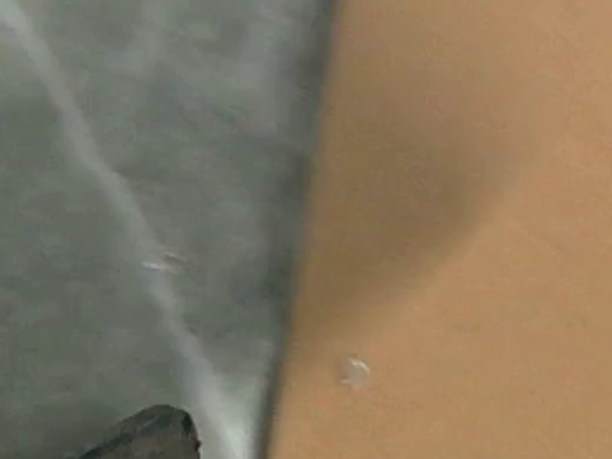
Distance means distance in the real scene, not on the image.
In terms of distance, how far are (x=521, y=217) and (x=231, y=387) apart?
0.066 meters

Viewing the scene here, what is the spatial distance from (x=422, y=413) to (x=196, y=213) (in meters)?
0.057

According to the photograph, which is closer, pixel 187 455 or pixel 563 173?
pixel 187 455

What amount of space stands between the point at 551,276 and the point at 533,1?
0.054 m

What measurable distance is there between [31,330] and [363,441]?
60 millimetres

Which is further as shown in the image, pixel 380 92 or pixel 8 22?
pixel 380 92

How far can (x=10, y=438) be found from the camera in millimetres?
149

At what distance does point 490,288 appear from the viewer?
0.627 ft

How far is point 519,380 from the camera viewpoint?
196 mm

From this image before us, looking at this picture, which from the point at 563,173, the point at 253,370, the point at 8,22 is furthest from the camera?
the point at 563,173

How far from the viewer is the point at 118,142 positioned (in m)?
0.155

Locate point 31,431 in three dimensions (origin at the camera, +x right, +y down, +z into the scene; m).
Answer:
(-0.038, 0.029, 0.151)

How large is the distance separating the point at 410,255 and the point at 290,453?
0.040m

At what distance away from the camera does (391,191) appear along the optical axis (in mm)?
179

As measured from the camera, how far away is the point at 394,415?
0.181 metres

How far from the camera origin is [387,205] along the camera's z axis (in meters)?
0.178

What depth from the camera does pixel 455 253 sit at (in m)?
0.186

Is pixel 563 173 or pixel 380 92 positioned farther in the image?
pixel 563 173

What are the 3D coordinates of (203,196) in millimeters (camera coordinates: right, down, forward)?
(-15, -5, 162)

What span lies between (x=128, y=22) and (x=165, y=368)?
0.051 meters

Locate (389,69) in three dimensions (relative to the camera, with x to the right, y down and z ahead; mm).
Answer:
(15, -27, 177)

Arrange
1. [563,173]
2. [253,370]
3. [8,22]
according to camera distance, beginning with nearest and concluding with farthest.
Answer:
[8,22] → [253,370] → [563,173]

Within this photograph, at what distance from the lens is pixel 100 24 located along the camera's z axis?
0.502 feet
